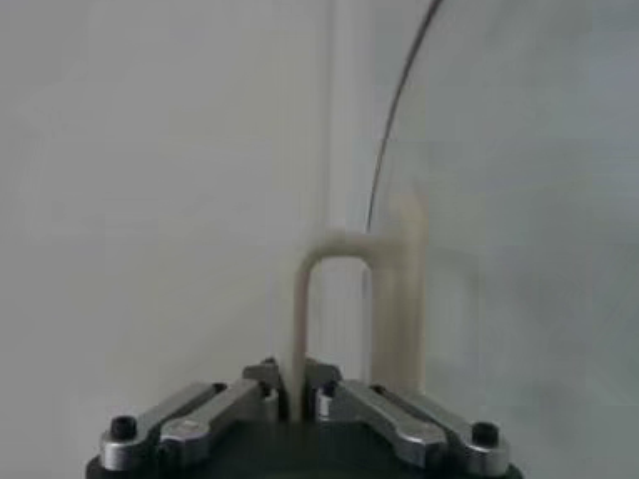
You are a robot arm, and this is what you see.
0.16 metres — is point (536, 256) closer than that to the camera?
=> No.
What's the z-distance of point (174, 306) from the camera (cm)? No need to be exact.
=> 61 centimetres.
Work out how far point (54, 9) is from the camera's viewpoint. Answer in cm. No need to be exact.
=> 54 centimetres.
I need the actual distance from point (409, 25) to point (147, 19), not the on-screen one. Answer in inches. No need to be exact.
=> 11 inches.
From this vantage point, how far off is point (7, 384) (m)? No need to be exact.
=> 0.59 metres.
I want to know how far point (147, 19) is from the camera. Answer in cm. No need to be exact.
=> 55 centimetres.
